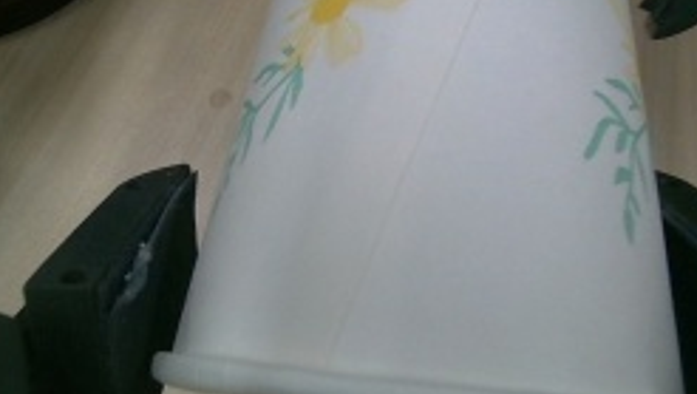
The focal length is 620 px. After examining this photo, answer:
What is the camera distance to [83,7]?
0.591 ft

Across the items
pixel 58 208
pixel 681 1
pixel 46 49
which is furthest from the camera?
pixel 46 49

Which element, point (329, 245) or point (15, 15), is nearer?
point (329, 245)

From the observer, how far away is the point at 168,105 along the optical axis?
0.554 ft

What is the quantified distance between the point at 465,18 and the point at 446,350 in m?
0.032

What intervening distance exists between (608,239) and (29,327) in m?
0.057

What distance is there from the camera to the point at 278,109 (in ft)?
0.211

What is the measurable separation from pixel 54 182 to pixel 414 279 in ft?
0.423

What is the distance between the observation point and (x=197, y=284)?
0.217 feet

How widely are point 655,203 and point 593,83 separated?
14 millimetres

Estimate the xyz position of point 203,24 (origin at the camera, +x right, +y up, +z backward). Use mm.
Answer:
(-44, 52, -183)

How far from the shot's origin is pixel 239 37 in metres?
0.182

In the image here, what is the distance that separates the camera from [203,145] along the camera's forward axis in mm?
164

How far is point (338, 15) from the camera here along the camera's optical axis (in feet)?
0.214

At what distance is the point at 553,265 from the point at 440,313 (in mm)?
11

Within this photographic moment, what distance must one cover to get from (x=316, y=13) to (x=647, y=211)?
0.040 m

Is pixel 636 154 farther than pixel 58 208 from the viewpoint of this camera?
No

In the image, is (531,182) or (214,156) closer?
(531,182)

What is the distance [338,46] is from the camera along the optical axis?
0.063 meters

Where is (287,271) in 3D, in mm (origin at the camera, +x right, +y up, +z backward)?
(-6, -7, -58)

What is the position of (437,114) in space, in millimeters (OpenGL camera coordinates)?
(8, 8, -58)

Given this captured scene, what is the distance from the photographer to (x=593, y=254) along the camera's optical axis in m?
0.055

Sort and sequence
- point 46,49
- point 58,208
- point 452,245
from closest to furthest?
1. point 452,245
2. point 58,208
3. point 46,49
